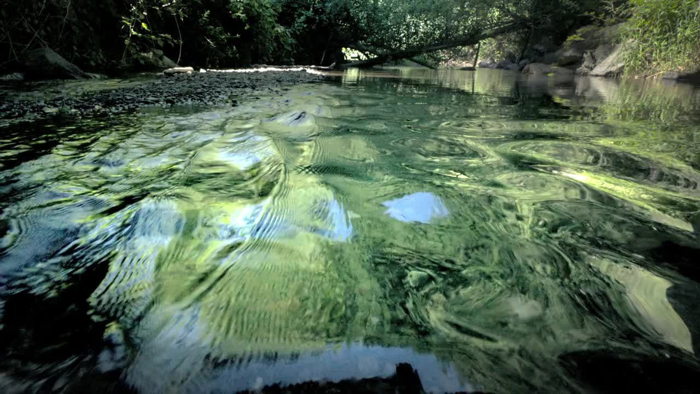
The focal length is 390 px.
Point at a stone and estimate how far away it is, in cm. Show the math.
Pixel: (50, 66)
Edge pixels: (21, 58), (89, 76)
Apparent span = √((89 − 21)² + (76 − 58)²) = 70 px
Real span ≈ 90.0 cm
Depth = focal length × real span ÷ apparent span = 390 × 90.0 ÷ 70 = 501.4 cm
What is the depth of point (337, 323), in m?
1.41
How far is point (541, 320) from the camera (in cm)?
142.2
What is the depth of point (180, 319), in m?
1.40
